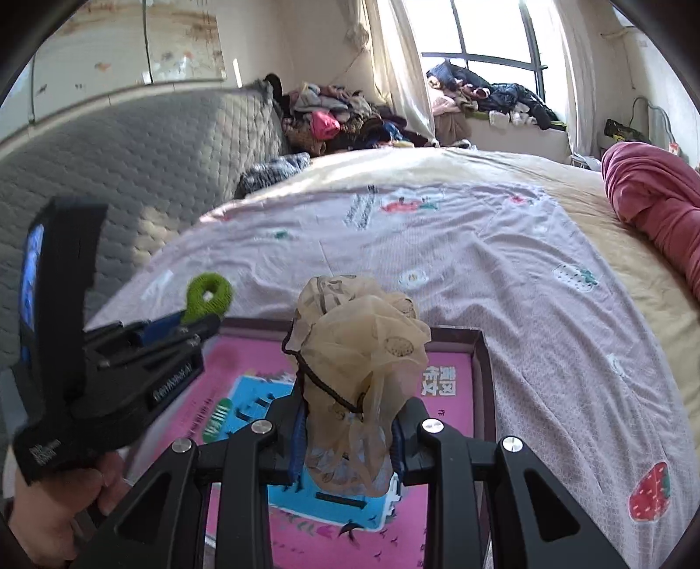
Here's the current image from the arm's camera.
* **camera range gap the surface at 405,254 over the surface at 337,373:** 0.275 metres
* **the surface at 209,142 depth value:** 0.827 metres
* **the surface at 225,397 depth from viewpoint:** 0.242 metres
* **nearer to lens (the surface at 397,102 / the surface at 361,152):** the surface at 361,152
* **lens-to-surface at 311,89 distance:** 1.370 metres
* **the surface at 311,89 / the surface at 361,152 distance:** 0.732 metres
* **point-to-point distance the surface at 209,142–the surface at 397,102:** 1.617 metres
